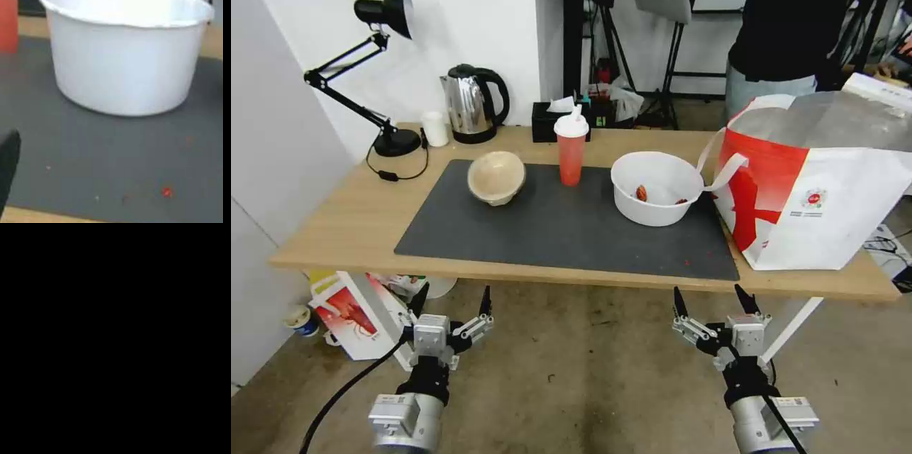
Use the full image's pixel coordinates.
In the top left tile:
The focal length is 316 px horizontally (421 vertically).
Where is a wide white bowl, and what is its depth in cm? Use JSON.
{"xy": [126, 46], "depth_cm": 33.2}
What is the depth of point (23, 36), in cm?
60.9
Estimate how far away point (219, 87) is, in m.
0.483
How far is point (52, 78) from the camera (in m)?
0.460
